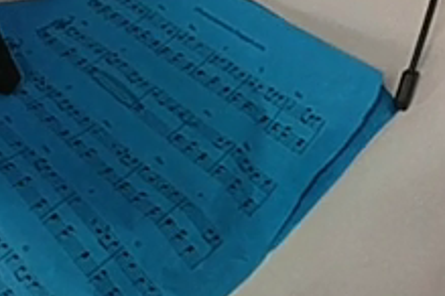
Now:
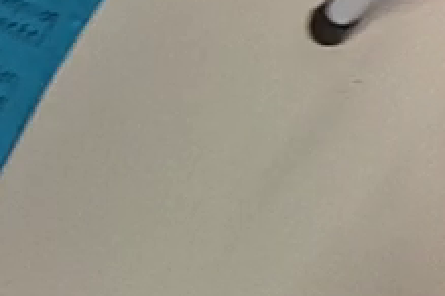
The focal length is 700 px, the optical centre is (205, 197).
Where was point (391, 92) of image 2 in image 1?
out of view
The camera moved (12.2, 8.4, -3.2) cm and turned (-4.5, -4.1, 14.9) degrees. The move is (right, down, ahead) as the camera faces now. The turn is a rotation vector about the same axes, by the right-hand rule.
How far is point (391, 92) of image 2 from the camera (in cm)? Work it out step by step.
Same point in image 1: out of view, so can't triangulate
Estimated depth ~ 31.4 cm
